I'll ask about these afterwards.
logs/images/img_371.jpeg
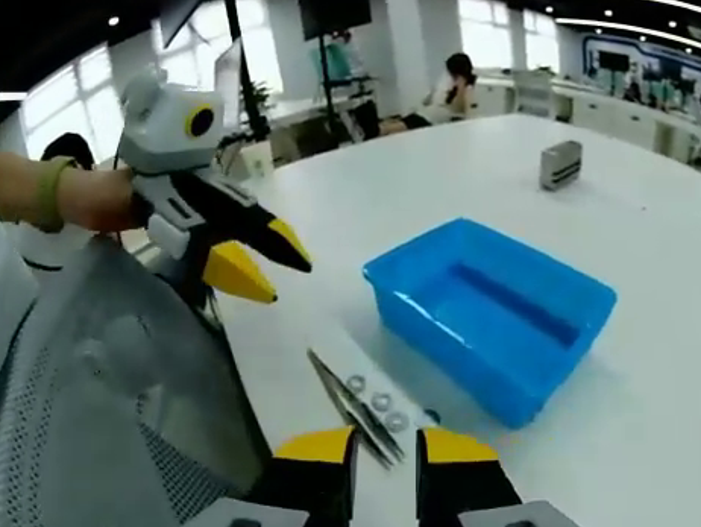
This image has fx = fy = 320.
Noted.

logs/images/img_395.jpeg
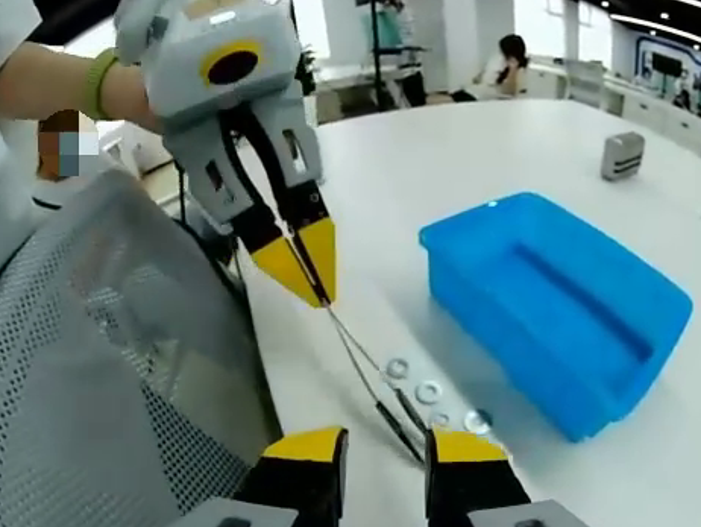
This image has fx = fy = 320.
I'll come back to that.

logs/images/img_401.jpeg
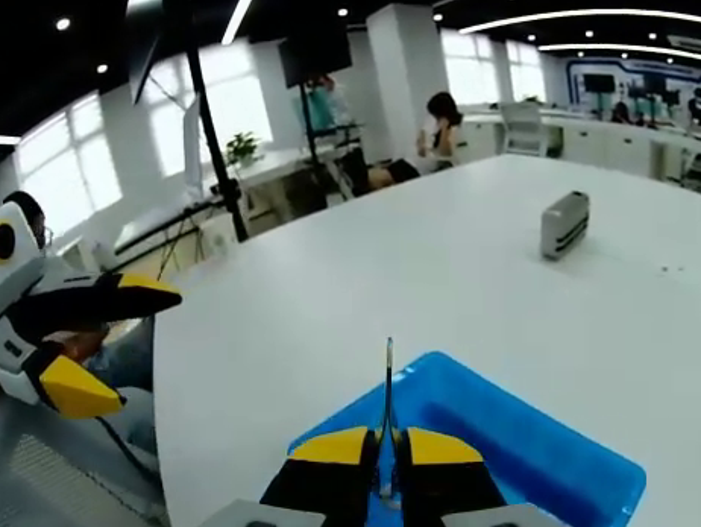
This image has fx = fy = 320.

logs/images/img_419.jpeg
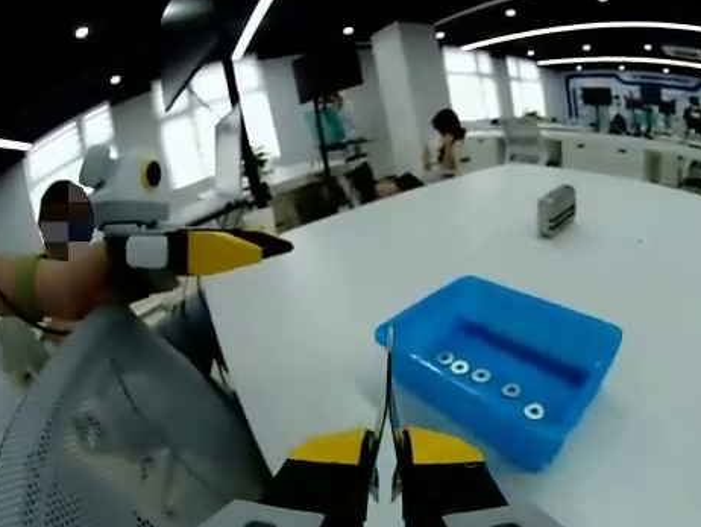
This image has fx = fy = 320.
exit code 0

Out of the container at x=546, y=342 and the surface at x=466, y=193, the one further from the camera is the surface at x=466, y=193.
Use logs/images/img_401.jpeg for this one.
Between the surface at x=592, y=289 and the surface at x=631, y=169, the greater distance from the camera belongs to the surface at x=631, y=169.
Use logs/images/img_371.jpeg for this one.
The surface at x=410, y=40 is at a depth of 325.6 centimeters.
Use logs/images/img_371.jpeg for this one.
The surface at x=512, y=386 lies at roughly 14.7 centimeters from the camera.
